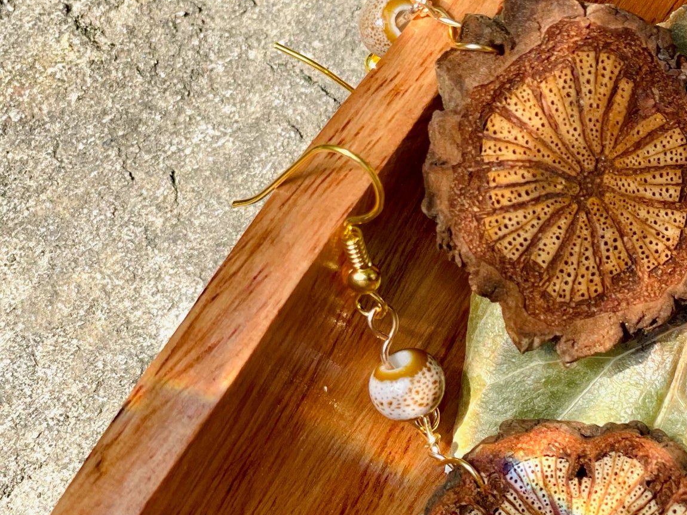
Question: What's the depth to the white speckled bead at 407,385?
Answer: It's 15.9 centimeters away.

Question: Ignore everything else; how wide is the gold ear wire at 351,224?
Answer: roughly 1.5 centimeters

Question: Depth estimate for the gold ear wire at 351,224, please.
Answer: 14.9 centimeters from the camera.

